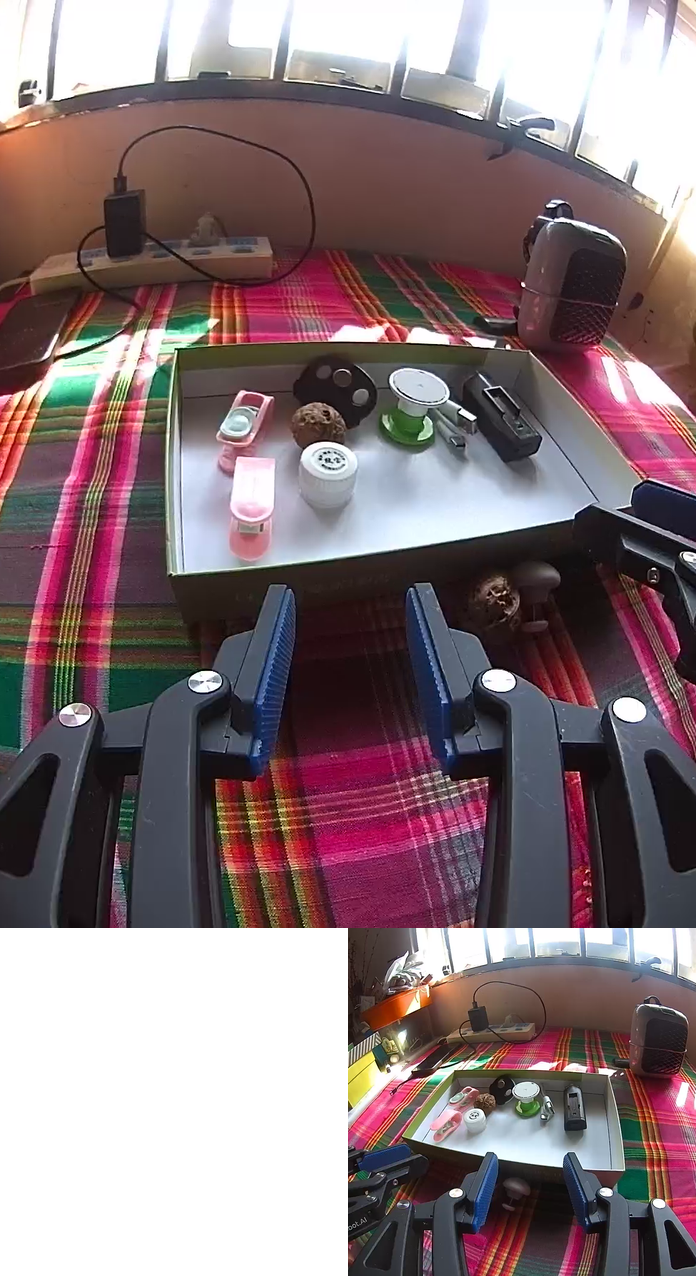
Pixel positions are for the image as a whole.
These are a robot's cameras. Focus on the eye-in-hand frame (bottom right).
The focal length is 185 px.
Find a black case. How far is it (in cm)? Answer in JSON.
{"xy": [573, 1108], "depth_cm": 21.1}
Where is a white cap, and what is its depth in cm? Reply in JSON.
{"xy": [475, 1119], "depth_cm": 21.4}
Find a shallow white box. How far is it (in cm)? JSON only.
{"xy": [615, 1126], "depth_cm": 17.9}
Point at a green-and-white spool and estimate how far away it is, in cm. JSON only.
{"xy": [526, 1099], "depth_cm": 21.6}
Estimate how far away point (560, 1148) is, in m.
0.196
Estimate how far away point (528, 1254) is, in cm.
12.0
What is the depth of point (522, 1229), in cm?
13.7
